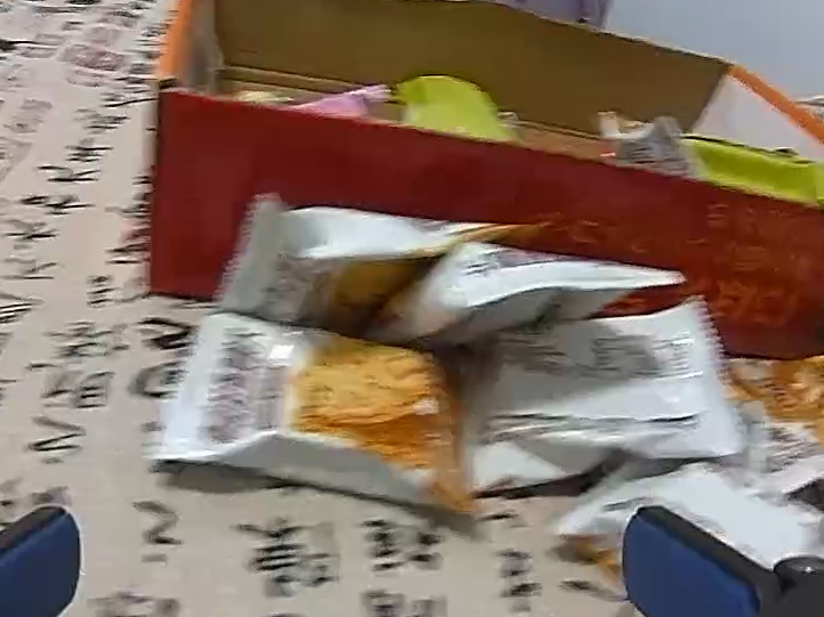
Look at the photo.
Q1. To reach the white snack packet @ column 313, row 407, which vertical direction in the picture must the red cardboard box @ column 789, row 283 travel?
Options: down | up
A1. down

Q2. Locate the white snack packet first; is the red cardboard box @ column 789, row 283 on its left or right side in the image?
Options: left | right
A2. right

